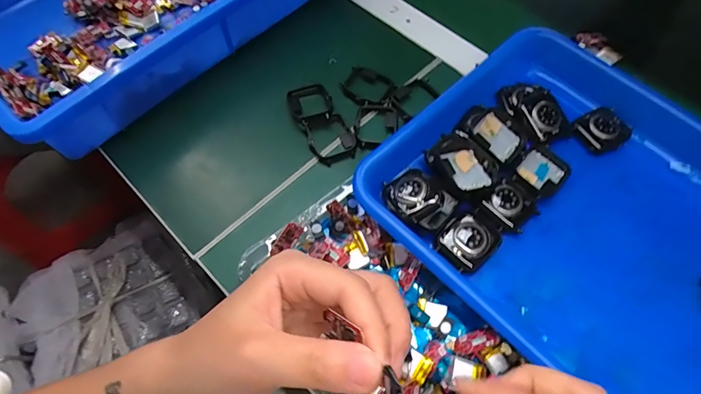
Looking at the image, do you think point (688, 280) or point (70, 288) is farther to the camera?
point (70, 288)

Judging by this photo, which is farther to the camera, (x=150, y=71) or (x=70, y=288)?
(x=70, y=288)

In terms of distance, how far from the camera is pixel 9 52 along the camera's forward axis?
56.5 centimetres

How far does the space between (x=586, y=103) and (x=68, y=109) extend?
1.401ft

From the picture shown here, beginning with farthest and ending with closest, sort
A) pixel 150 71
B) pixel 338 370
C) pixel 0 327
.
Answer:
pixel 0 327 → pixel 150 71 → pixel 338 370

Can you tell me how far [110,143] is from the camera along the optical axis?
36.3cm

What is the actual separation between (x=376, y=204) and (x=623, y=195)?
0.634 feet

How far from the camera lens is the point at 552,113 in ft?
1.068

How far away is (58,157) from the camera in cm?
105.1

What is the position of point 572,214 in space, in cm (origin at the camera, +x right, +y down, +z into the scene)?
(16.7, 1.3, 30.0)

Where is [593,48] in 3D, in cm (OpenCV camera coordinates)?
(24.8, -15.2, 40.8)

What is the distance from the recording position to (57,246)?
3.816 feet

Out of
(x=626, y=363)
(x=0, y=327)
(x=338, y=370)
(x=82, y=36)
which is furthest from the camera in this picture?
(x=0, y=327)

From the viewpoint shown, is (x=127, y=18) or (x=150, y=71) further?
(x=127, y=18)

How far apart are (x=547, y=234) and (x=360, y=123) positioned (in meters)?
0.177

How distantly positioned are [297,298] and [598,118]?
295mm

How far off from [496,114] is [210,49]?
0.851 feet

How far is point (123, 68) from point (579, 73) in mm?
383

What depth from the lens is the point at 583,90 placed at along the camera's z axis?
0.359m

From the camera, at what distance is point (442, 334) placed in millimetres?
268

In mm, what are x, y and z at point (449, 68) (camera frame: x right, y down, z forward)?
(97, -126, 391)

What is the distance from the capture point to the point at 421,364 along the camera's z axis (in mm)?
254

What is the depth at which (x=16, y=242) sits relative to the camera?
1.058m
